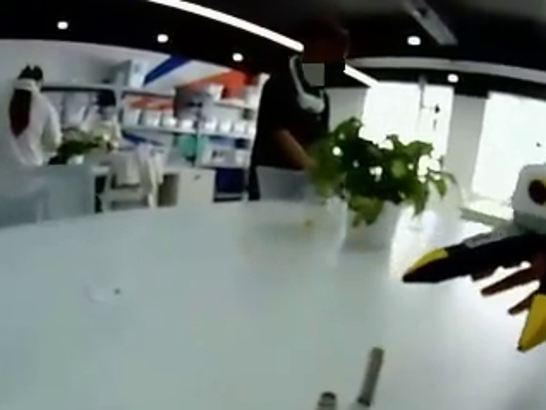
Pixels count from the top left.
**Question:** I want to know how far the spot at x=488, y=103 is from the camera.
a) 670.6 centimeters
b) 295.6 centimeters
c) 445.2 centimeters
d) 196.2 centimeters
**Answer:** c

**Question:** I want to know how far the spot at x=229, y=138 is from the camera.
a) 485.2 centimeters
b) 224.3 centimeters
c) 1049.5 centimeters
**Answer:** a

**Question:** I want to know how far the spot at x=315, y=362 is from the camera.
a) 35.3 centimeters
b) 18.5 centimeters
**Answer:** a

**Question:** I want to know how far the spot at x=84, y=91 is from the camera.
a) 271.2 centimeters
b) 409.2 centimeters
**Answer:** b

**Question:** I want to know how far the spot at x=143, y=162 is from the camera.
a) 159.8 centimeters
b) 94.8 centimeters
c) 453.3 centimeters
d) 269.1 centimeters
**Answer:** d

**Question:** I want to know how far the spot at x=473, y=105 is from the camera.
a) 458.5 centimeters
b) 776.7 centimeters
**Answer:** a

